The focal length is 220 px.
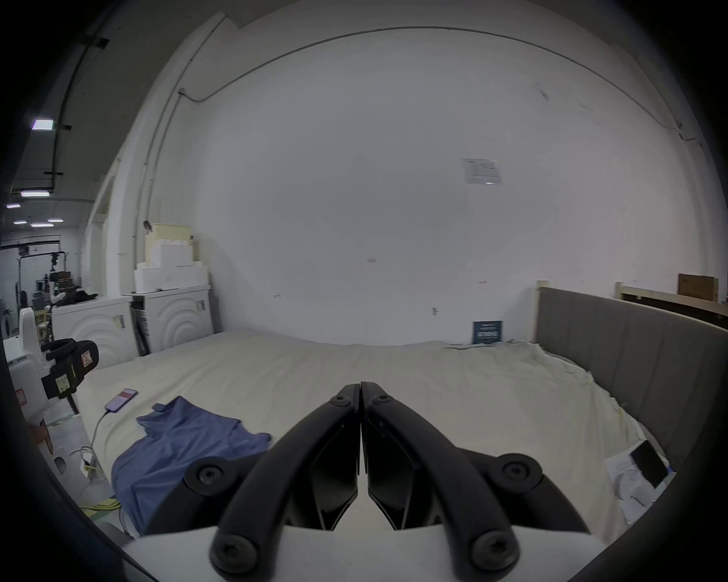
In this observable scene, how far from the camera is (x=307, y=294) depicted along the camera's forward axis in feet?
4.26

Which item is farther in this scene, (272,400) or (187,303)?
(187,303)

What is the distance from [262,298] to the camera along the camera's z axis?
1.38m

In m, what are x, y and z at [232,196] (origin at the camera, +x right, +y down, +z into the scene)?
(-1.030, -0.748, 1.376)

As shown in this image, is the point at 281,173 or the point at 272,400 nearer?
the point at 272,400

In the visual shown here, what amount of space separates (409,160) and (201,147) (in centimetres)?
207.7

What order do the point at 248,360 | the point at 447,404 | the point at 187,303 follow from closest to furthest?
the point at 447,404
the point at 248,360
the point at 187,303

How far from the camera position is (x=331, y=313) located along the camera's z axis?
50.10 inches

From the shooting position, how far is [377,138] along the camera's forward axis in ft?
3.60

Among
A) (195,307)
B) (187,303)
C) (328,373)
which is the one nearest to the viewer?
(328,373)

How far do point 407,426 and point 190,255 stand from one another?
1.77 meters

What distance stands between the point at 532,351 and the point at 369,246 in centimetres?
100.6

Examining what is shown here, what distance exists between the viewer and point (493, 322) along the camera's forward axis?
106.1cm

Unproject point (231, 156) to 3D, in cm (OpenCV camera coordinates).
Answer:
(-111.6, -113.5, 135.2)

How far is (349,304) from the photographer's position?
1.24 meters

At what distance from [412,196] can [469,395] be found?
1.01 m

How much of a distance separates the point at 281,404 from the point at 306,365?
0.996 ft

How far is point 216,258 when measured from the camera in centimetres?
146.6

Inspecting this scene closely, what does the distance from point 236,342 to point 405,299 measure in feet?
3.37

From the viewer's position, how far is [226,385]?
0.64 m

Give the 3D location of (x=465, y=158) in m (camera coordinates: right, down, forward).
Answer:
(0.583, -0.767, 1.004)

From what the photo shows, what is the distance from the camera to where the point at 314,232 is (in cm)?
125.0
